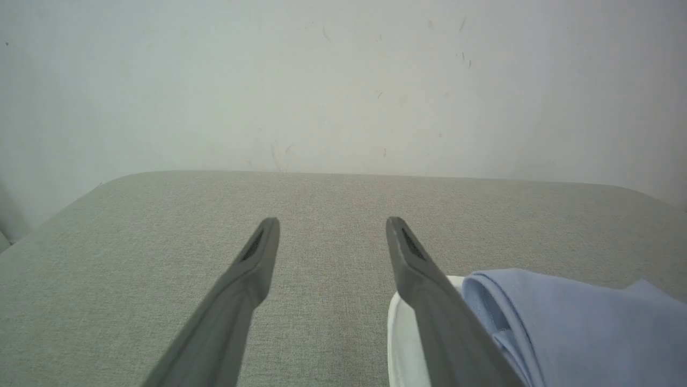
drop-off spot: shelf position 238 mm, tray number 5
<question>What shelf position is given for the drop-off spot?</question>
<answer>The shelf position given is 238 mm.</answer>
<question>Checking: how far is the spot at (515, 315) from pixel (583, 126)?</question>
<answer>28.4 inches</answer>
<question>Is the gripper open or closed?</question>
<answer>The gripper is open, with a gap between its two fingers.</answer>
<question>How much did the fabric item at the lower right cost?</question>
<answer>I can't tell its price from the photo.</answer>
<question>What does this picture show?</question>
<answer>Two dark gripper fingers reach over a grey-beige textured surface in front of a pale, marked wall, with a light blue cloth and a white curved object at the lower right.</answer>
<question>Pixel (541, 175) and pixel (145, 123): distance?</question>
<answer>39.5 inches</answer>
